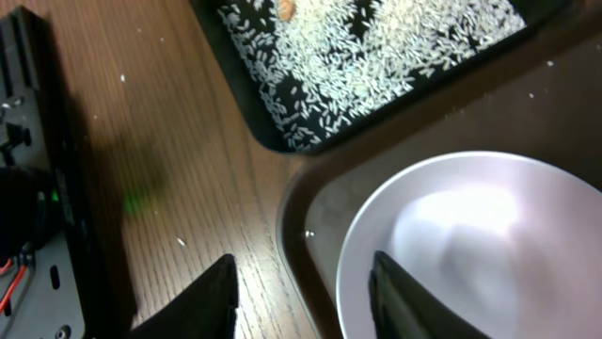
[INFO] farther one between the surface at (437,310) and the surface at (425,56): the surface at (425,56)
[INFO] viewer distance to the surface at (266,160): 8 in
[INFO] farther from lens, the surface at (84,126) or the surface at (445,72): the surface at (84,126)
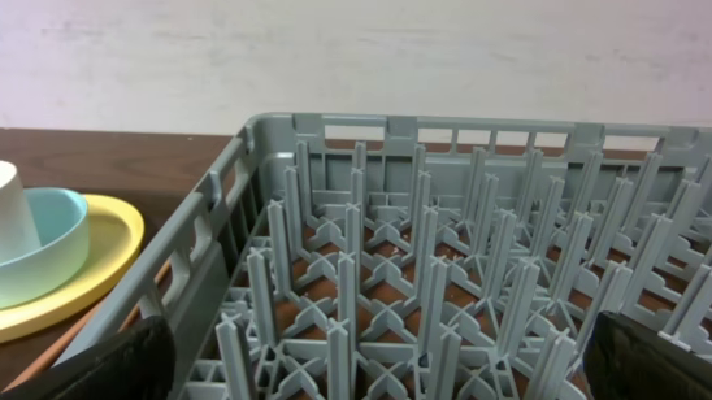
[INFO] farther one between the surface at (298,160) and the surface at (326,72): the surface at (326,72)
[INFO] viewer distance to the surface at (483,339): 11 in
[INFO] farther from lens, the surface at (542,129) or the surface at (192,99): the surface at (192,99)
